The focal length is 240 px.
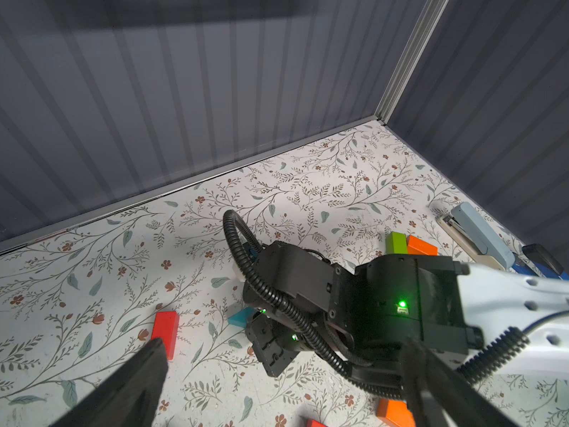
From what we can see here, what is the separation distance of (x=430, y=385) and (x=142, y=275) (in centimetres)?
44.6

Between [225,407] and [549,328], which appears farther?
[225,407]

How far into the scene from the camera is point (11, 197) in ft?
1.276

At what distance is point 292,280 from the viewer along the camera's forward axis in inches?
7.05

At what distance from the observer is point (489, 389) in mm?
387

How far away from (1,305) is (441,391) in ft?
1.834

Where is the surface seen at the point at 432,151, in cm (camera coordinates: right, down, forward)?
(45.8, -17.9, 74.6)

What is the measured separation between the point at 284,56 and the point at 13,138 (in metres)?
0.463

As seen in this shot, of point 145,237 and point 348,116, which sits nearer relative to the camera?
point 145,237

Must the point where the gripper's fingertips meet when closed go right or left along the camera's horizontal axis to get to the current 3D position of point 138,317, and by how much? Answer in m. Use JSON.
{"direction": "left", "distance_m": 0.229}

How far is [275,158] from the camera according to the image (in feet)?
2.026

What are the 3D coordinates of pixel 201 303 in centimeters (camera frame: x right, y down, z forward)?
(-13.9, 14.0, 39.8)

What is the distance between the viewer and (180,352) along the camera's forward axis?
14.00 inches

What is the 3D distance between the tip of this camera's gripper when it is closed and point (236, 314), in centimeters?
32.6

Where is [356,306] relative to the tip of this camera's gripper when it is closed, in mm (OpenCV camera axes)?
(61, 23, 107)

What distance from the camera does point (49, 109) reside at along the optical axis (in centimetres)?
33.9

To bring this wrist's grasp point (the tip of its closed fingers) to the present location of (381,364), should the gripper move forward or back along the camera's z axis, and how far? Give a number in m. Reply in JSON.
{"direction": "forward", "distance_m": 0.078}

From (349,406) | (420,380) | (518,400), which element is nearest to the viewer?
(420,380)

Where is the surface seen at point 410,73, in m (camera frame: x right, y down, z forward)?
(0.377, -0.393, 0.717)

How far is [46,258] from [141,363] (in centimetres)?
48.4

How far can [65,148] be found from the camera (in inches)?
15.12

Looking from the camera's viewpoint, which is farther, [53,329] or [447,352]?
[53,329]

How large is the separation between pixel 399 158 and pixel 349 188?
0.211m

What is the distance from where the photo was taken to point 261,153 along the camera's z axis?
2.080 ft

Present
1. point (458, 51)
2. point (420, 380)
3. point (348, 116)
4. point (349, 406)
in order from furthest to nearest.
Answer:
point (348, 116) > point (458, 51) > point (349, 406) > point (420, 380)

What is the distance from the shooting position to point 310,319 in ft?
0.644

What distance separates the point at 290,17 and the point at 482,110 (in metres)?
0.521
